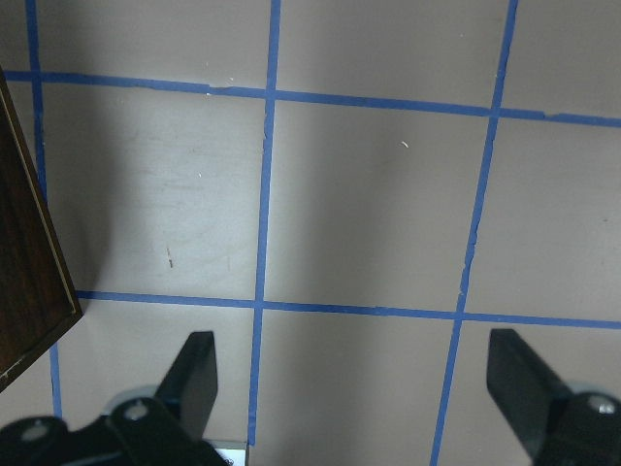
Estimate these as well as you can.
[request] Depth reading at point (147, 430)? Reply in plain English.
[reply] The depth of point (147, 430) is 9.2 cm.
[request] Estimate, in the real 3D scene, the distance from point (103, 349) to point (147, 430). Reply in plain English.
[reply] The real-world distance between point (103, 349) and point (147, 430) is approximately 49.3 cm.
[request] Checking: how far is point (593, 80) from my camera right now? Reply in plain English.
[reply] Measured from the camera, point (593, 80) is 47.6 cm away.
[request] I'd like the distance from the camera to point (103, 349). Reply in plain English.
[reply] The distance between the lens and point (103, 349) is 52.5 cm.
